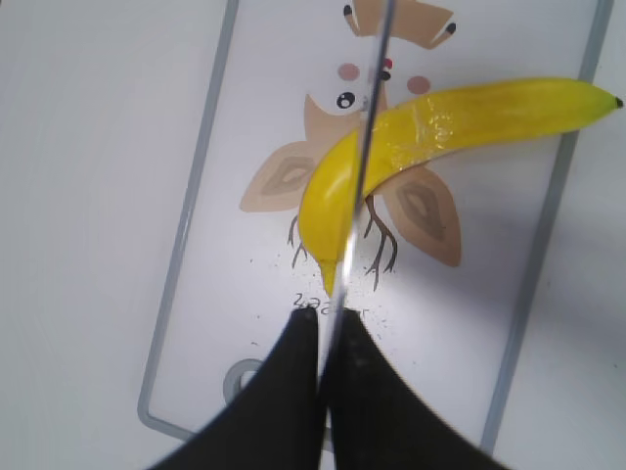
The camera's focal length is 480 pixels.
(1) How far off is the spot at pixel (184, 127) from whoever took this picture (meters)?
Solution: About 0.320 meters.
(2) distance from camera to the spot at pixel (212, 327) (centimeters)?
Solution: It's roughly 31.5 centimeters from the lens.
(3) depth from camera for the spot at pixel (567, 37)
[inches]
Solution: 10.6 inches or so.
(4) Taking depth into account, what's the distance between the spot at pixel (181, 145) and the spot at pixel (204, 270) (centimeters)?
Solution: About 8.5 centimeters, straight-line.
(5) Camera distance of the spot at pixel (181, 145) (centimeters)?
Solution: Close to 32.1 centimeters.
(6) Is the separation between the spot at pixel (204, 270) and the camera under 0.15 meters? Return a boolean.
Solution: False
